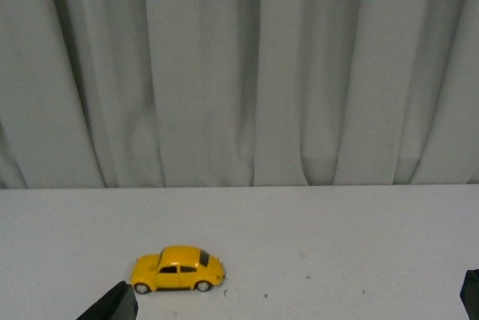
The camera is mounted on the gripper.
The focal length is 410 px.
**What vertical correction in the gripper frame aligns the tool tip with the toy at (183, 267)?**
Down by 0.214 m

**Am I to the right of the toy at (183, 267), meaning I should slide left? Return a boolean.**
True

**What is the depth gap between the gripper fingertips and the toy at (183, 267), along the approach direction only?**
0.257 m

